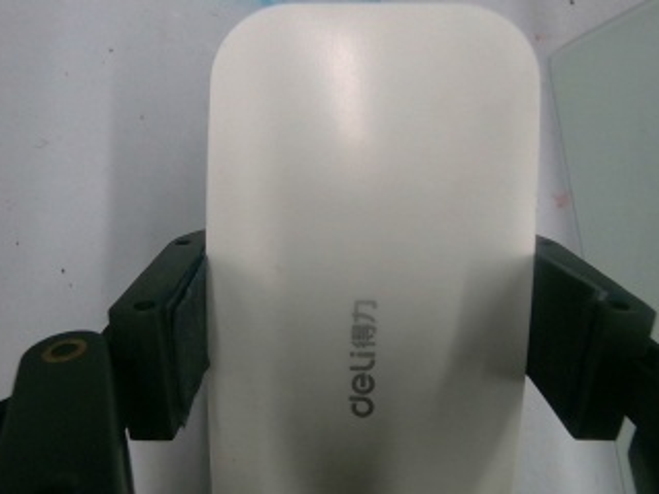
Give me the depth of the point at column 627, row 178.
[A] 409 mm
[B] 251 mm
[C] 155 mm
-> [C]
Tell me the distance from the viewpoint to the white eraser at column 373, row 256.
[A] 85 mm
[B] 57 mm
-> [A]
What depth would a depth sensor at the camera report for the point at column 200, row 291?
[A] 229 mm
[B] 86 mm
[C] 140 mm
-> [B]
